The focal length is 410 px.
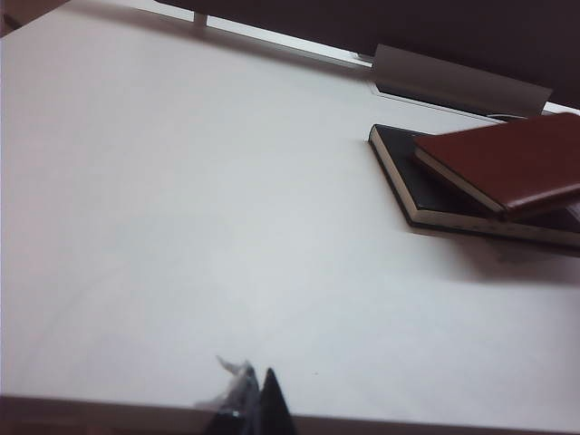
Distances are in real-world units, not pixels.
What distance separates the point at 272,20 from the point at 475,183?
0.524 meters

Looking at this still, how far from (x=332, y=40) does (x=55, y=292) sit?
0.670 meters

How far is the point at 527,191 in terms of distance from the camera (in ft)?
1.186

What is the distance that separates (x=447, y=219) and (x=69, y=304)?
0.318 metres

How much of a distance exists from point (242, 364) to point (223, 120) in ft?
1.015

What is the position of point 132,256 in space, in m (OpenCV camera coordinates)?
(-0.111, 0.026, 0.278)

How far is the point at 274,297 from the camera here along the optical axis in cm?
28.2

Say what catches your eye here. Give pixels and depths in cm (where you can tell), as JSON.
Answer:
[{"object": "grey cable box", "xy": [462, 82]}, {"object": "red book", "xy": [507, 163], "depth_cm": 40.0}, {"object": "black book", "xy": [403, 163], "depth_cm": 44.6}]

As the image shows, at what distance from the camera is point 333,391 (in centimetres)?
23.8

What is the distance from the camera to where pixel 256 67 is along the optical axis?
63.3 cm

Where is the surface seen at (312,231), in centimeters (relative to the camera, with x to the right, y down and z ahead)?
(1.2, 1.1, 34.9)

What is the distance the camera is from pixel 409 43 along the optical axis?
770mm

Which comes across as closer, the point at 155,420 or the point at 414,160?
the point at 155,420

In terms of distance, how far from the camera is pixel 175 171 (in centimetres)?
36.8

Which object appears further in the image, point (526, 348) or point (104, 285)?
point (526, 348)

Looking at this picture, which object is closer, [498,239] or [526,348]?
[526,348]

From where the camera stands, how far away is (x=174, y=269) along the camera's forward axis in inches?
10.97

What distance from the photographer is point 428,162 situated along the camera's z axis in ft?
1.411
